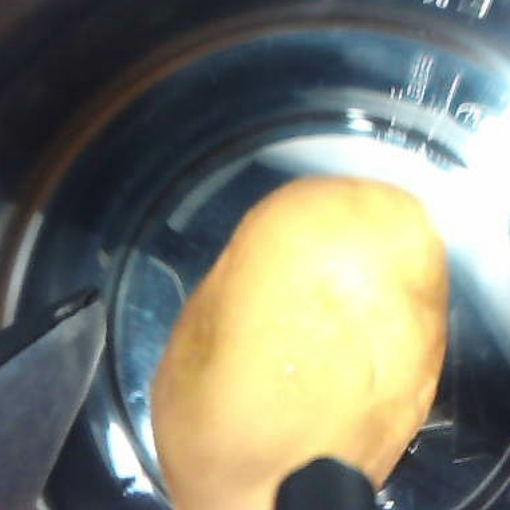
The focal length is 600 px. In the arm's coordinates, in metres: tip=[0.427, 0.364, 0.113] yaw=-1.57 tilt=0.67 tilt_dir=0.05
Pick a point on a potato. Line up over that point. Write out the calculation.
Potato: at (305, 336)
Where the gripper would land: (315, 303)
Error right in the picture ≈ -0.001 m
Error up in the picture ≈ -0.008 m
Picture right, in the arm's axes = (cos(yaw), sin(yaw)) = (cos(-1.57), sin(-1.57)) = (0.001, -1.000)
Picture up, in the arm's axes = (-sin(yaw), cos(yaw)) = (1.000, 0.001)
Move = error right × picture right + error up × picture up = -0.001 × (0.001, -1.000) + (-0.008) × (1.000, 0.001) = (-0.008, 0.001) m
Goal = tip + move = (0.427, 0.364) + (-0.008, 0.001) = (0.419, 0.365) m
Distance to move = √((-0.008)² + 0.001²) = 0.008 m
Lined up to begin with (within 0.02 m)? 0.008 < 0.02, so yes
